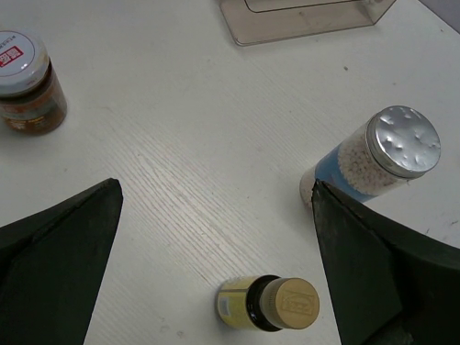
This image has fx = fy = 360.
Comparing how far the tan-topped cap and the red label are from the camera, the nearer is the tan-topped cap.
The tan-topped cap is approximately 3.6 centimeters in width.
